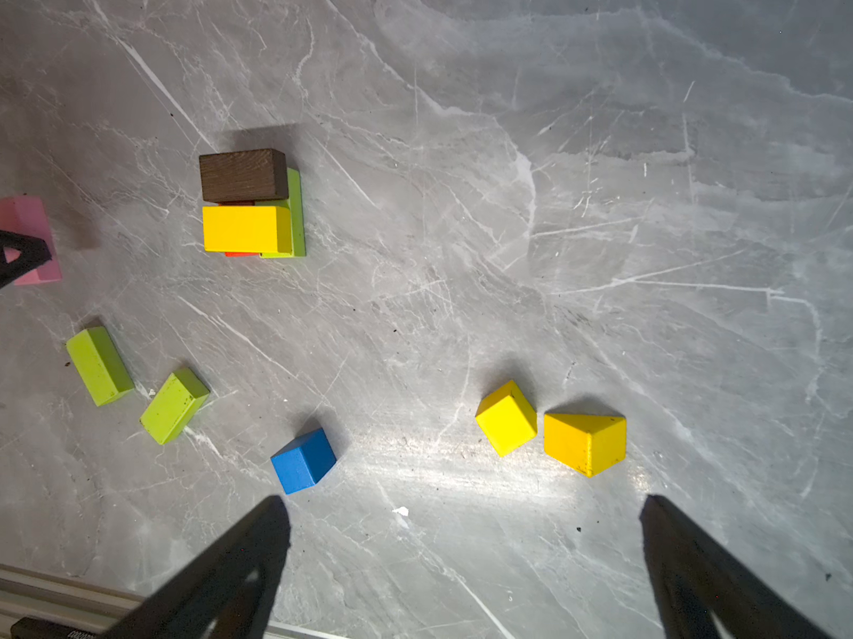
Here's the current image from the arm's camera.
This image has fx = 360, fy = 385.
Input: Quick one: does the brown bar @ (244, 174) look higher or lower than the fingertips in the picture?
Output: higher
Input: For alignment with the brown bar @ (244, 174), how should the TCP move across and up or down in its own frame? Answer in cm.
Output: 14.8 cm to the left and 5.4 cm up
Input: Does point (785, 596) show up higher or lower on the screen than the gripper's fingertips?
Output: lower
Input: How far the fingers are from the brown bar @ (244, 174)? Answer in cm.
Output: 25.4 cm
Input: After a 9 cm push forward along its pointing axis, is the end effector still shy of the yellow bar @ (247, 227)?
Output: yes
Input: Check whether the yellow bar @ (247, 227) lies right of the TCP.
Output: no
